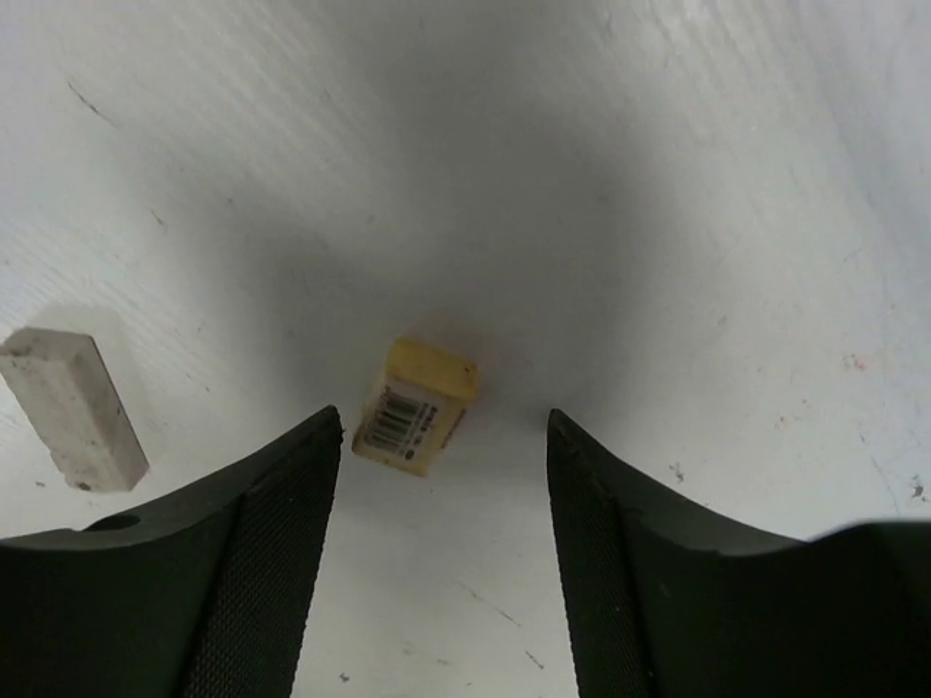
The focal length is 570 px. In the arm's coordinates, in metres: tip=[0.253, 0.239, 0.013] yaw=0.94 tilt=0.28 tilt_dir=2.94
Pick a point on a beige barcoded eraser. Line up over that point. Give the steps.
Beige barcoded eraser: at (425, 391)
Where the gripper would land: (441, 421)
Gap right in the picture ≈ -0.002 m
Gap up in the picture ≈ 0.018 m
Picture right, in the arm's axes = (cos(yaw), sin(yaw)) = (cos(0.94), sin(0.94)) = (0.590, 0.808)
Picture up, in the arm's axes = (-sin(yaw), cos(yaw)) = (-0.808, 0.590)
Move = gap right · picture right + gap up · picture up = -0.002 · (0.590, 0.808) + 0.018 · (-0.808, 0.590) = (-0.016, 0.009) m
Goal = tip + move = (0.253, 0.239) + (-0.016, 0.009) = (0.237, 0.248) m
Length of the move = √((-0.016)² + 0.009²) = 0.018 m
Lined up before the move (within 0.02 m)? 0.018 < 0.02, so yes
